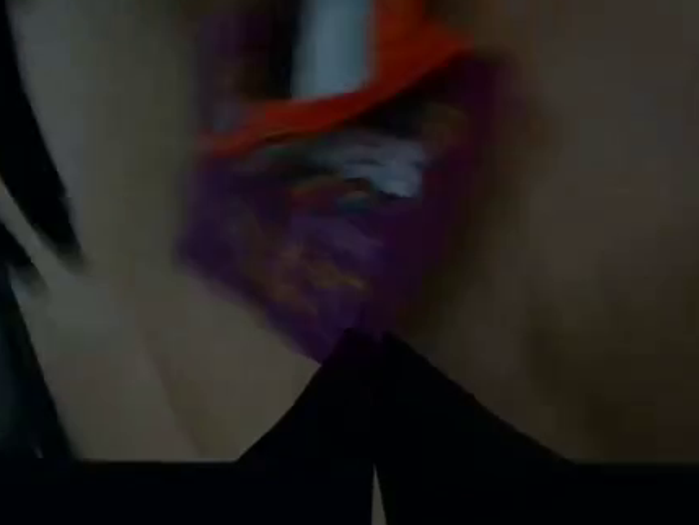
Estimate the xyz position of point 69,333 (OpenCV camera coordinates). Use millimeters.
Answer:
(-101, 25, 184)

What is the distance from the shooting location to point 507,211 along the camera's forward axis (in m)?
0.107

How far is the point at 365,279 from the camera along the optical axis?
11.5cm

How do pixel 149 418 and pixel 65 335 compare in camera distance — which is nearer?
pixel 149 418

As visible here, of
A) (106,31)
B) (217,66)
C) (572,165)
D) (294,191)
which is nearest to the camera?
(572,165)

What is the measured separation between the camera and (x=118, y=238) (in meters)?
0.171

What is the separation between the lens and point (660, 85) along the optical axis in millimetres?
95

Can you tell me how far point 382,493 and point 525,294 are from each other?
0.046 metres

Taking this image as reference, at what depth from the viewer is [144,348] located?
0.162m

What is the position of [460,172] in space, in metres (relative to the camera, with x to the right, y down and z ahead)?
(0.023, -0.019, 0.111)

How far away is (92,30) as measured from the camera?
0.600 feet

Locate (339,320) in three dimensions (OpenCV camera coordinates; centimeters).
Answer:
(-0.2, 1.3, 11.8)

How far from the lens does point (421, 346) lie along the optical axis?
11.6cm

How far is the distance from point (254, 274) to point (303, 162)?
3.0 centimetres

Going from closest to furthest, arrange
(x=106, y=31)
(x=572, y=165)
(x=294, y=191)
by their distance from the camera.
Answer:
(x=572, y=165) < (x=294, y=191) < (x=106, y=31)

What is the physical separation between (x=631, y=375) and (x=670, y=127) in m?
0.044

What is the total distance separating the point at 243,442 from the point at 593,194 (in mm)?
103

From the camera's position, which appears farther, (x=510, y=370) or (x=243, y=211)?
(x=243, y=211)

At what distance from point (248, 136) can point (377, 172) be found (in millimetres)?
37

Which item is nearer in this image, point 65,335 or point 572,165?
point 572,165

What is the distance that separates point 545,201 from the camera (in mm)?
104

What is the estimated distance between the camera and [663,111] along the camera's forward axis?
0.309ft

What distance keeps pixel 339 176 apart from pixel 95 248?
105mm
